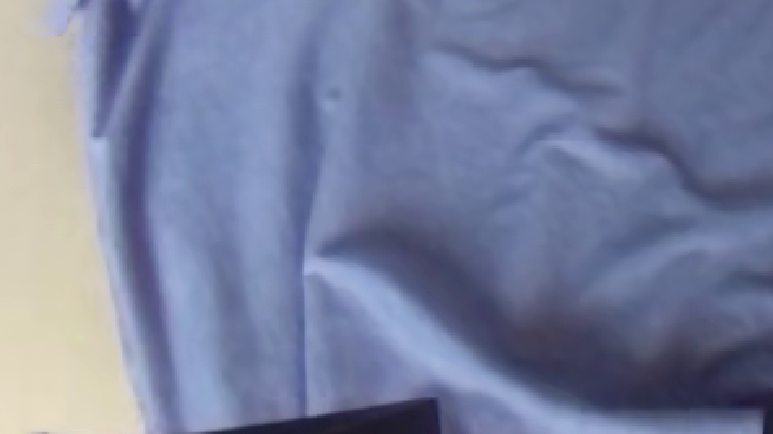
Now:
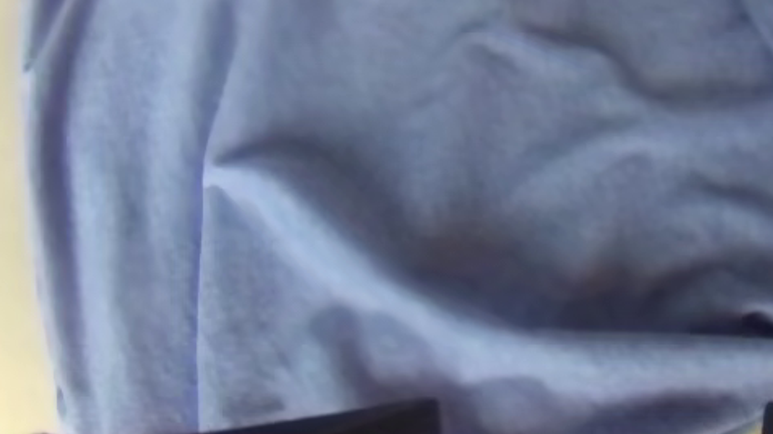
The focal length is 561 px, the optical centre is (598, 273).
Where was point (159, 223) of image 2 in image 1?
[260, 306]
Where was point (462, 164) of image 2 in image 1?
[546, 262]
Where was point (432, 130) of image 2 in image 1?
[518, 229]
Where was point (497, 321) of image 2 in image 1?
[579, 400]
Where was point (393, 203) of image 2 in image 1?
[487, 297]
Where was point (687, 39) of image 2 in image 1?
[736, 138]
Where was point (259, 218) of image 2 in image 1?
[361, 307]
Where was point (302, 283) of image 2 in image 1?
[405, 366]
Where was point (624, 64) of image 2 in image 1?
[683, 165]
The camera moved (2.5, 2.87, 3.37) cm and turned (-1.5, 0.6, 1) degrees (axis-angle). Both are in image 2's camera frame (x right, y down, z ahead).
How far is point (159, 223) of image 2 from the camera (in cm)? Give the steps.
Match in image 1: (260, 306)
Lens distortion: too large to triangulate
Estimated depth ≈ 15.9 cm
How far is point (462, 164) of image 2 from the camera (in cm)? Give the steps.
Match in image 1: (546, 262)
Lens distortion: small
Corrected for the turn = (546, 262) rotated by (1.5, -0.6, -1) degrees = (540, 248)
Disparity in y = 248 - 164 = 84 px
Pixels from centre = 248 - 273 = -25 px
Depth = (focal length * move down - pixels from centre * move ahead) / disparity = (561 * 2.87 - (-25) * 3.37) / 84 = (1610.07 - (-84.25)) / 84 = 1694.32 / 84 = 20.2 cm
